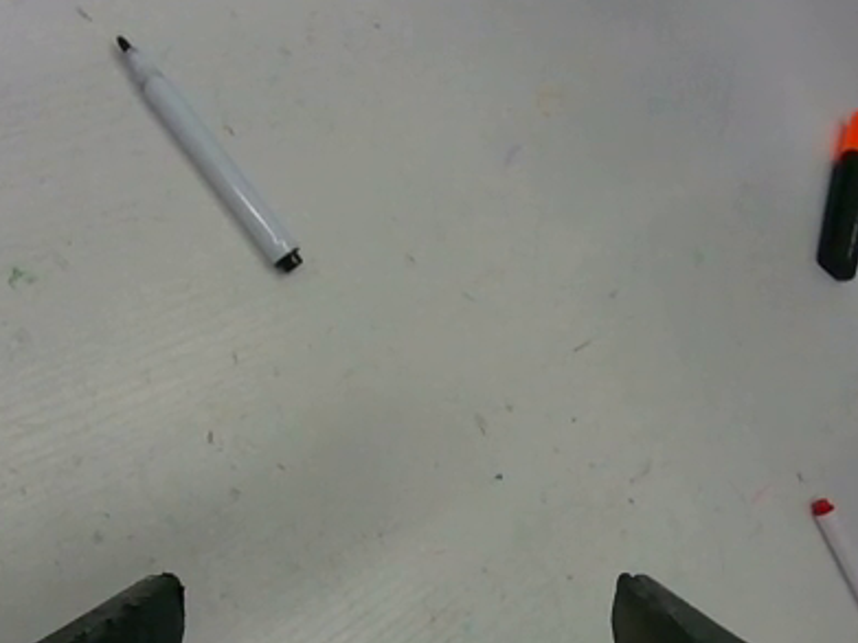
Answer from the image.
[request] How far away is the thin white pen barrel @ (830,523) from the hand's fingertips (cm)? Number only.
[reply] 32.6
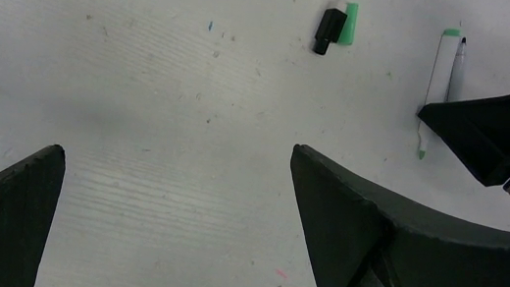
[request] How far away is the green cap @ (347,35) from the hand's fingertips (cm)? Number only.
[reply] 18.7
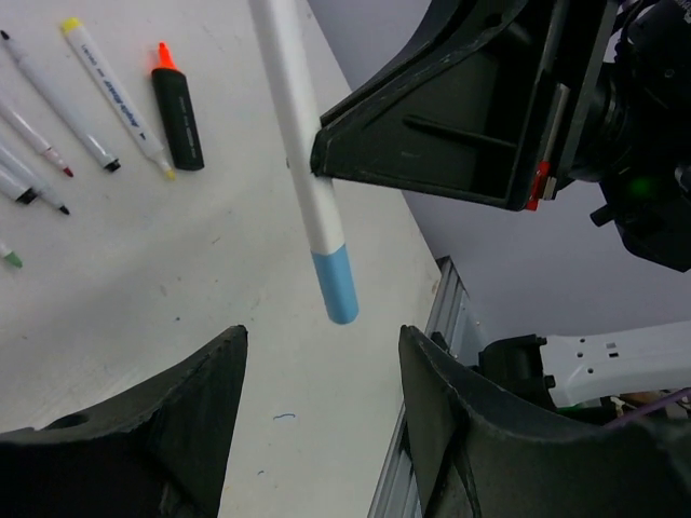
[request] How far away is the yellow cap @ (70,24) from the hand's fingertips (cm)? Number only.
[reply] 26.4
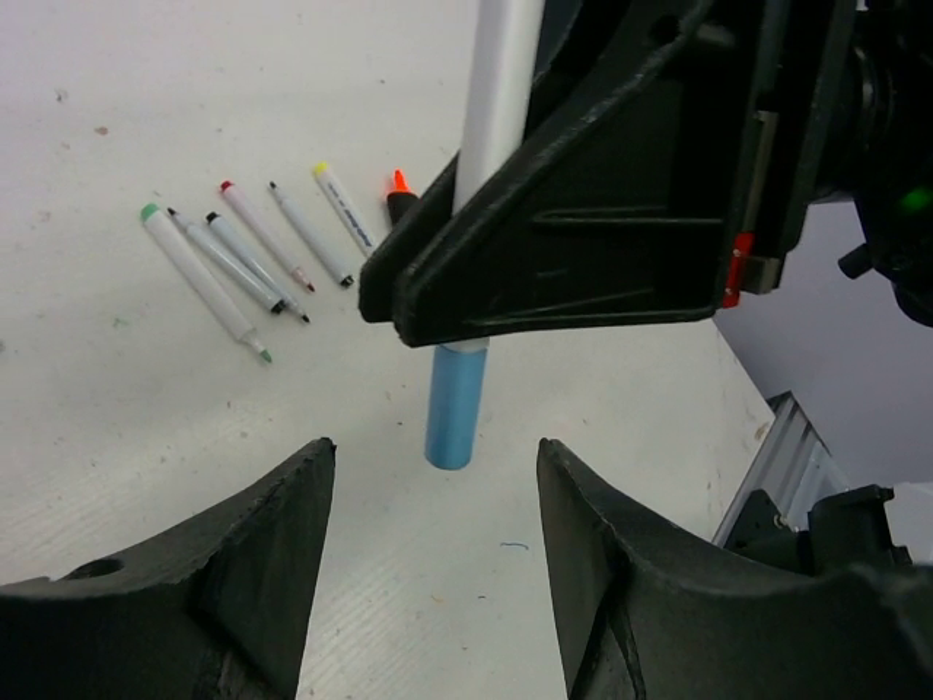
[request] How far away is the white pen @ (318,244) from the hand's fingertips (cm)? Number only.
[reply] 27.5
